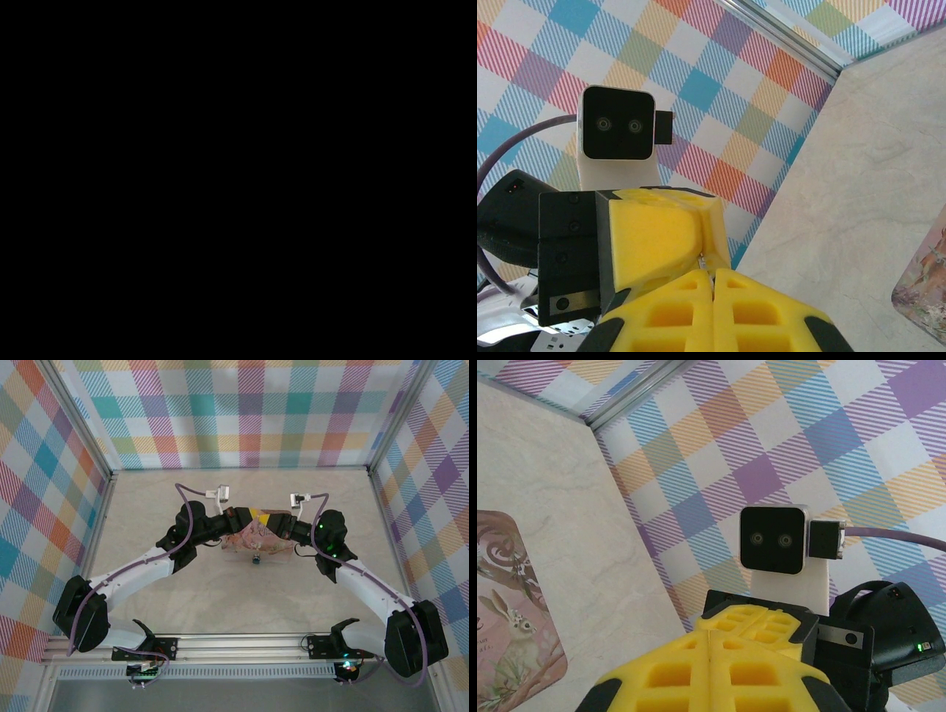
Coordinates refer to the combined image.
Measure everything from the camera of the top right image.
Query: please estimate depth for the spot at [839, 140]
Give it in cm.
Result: 59.9 cm or so.
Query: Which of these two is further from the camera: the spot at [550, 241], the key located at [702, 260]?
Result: The farther one is the spot at [550, 241].
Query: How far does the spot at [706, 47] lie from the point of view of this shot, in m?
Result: Somewhere near 0.747 m.
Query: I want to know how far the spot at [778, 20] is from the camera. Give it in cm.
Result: About 75.0 cm from the camera.
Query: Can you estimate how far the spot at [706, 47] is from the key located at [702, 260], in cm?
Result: About 74.4 cm, straight-line.
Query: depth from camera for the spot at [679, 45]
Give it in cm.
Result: I'd say 73.3 cm.
